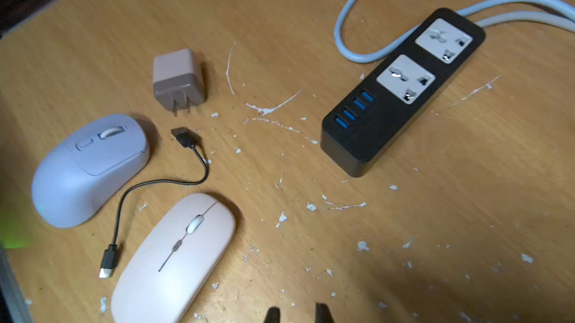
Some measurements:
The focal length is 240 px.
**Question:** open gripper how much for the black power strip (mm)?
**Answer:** 50 millimeters

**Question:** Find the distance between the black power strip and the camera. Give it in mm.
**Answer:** 191 millimeters

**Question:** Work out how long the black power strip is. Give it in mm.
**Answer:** 161 millimeters

